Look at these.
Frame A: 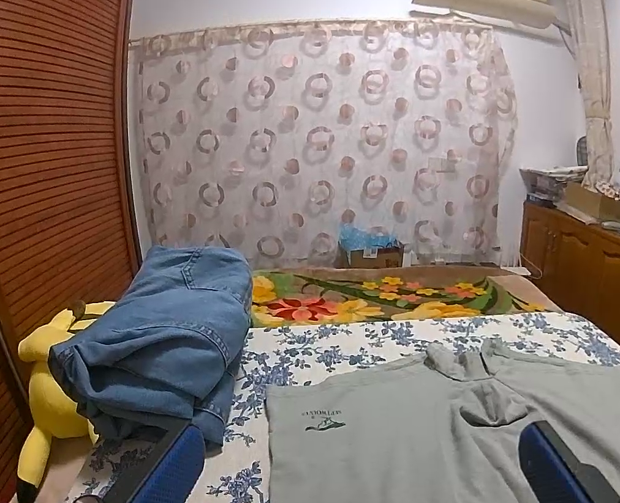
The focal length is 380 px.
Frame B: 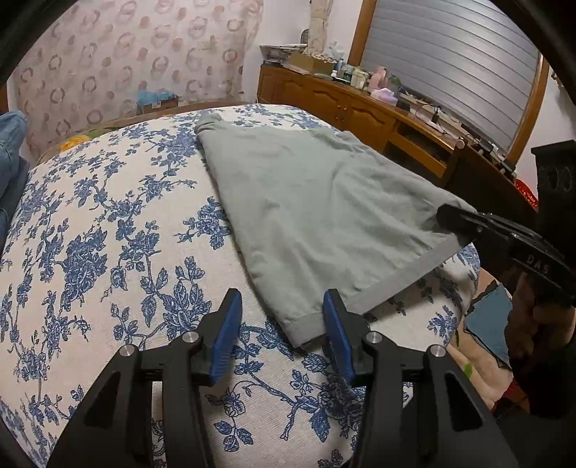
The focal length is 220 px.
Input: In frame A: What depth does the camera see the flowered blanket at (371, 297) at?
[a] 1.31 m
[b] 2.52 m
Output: a
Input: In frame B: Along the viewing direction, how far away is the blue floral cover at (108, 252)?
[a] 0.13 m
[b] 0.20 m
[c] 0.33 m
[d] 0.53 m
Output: a
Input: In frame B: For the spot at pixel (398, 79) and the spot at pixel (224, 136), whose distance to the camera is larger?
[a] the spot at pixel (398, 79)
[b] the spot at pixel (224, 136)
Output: a
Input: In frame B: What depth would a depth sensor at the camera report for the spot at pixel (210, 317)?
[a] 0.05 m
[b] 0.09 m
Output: b
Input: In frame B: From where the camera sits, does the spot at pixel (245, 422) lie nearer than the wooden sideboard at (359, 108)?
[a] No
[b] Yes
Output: b
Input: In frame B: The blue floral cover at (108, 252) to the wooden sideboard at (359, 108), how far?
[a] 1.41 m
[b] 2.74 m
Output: a
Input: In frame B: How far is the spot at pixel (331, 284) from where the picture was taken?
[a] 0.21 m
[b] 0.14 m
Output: b
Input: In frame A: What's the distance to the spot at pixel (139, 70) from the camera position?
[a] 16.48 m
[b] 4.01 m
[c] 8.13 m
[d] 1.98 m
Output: d
